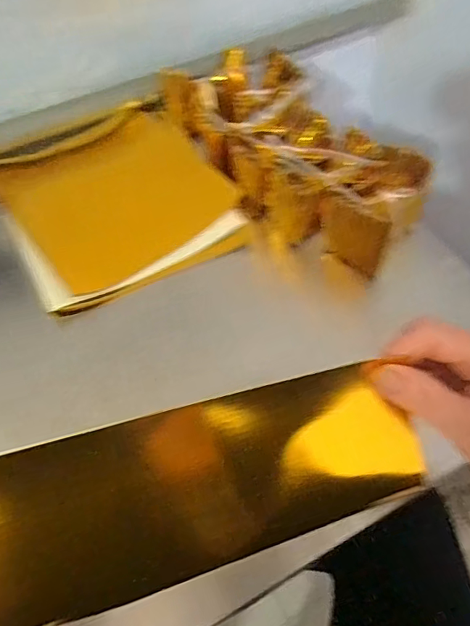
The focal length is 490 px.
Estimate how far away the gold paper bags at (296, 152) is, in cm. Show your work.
Edges: (162, 74), (392, 242)
Actual size ≈ 32.7 cm
Size in pixels = sqrt((392 - 162)^2 + (242 - 74)^2) = 285 px
Distance from the camera = focal length * actual size / size in pixels = 490 * 32.7 / 285 = 56.2 cm
